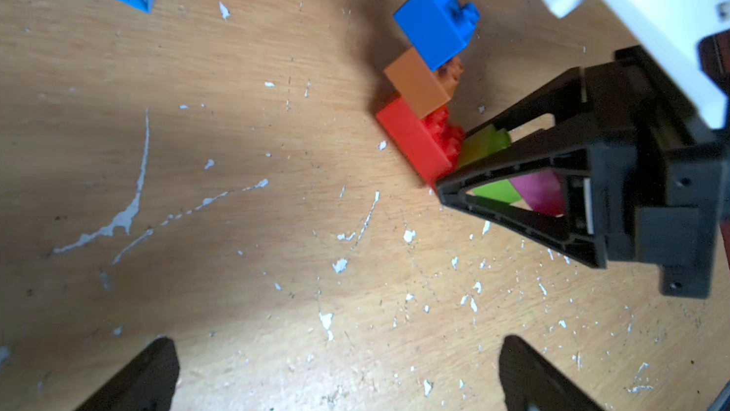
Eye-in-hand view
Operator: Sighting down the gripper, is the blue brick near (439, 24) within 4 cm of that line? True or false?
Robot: False
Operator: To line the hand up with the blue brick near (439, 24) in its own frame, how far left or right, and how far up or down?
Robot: Right by 4.9 cm, then up by 7.3 cm
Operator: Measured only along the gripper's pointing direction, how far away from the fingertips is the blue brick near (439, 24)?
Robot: Roughly 9.7 cm
